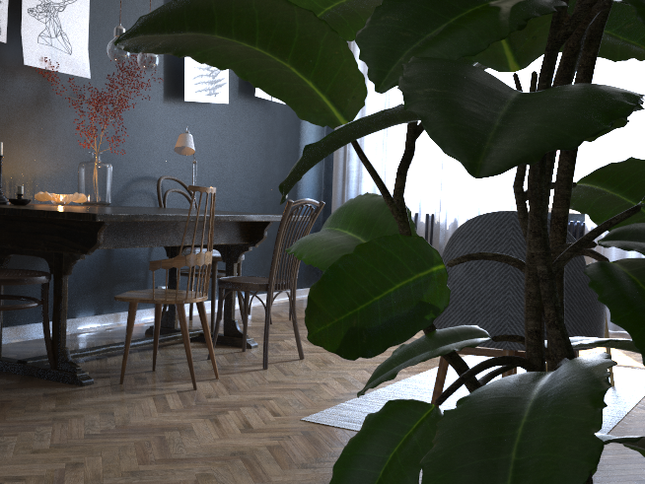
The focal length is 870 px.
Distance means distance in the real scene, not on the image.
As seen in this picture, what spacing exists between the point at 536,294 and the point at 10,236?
11.4 ft

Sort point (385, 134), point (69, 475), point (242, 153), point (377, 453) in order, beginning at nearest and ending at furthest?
point (377, 453) → point (69, 475) → point (242, 153) → point (385, 134)

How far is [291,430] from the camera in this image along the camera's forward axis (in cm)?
309

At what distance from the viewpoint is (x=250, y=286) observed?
13.8 ft

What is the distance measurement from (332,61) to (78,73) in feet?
14.0

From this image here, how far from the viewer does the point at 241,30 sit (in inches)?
29.2

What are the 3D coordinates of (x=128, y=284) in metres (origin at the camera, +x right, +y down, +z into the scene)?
(-1.18, 0.26, 5.37)

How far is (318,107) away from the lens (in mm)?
817

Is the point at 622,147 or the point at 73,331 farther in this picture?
the point at 622,147

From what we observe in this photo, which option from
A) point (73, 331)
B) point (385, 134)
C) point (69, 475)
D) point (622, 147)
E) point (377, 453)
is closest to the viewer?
point (377, 453)

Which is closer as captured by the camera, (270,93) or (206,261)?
(270,93)

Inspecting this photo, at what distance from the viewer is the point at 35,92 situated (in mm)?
4658

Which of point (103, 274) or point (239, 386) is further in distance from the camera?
point (103, 274)

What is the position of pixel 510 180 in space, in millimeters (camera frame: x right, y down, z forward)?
(1374, -447, 6354)

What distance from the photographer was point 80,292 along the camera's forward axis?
503 cm

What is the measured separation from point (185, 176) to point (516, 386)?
535 centimetres

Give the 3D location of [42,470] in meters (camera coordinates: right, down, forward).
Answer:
(-0.81, 0.66, 2.55)

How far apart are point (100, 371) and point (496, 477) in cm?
368

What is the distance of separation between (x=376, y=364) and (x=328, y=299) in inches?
146

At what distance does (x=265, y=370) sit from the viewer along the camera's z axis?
4139mm

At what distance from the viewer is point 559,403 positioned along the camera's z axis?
1.60 ft

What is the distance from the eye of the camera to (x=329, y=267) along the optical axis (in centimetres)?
75
